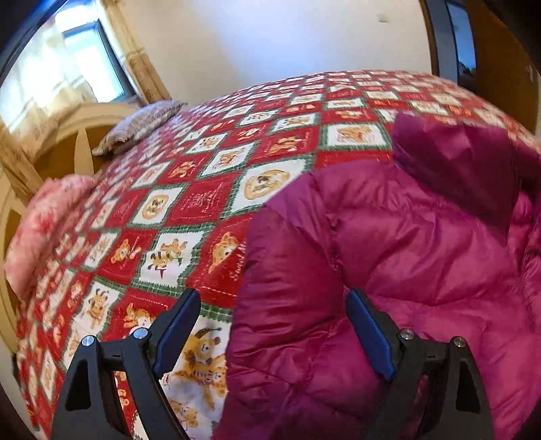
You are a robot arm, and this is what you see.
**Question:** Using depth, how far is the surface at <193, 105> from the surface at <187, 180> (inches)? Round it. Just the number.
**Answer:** 81

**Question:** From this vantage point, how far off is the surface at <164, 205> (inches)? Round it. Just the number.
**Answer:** 11

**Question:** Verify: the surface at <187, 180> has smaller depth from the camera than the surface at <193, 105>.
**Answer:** yes

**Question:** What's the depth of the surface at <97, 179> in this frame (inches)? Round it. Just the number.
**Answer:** 28

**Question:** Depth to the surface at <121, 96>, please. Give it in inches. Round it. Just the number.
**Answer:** 42

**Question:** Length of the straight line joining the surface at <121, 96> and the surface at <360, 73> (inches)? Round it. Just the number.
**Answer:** 67

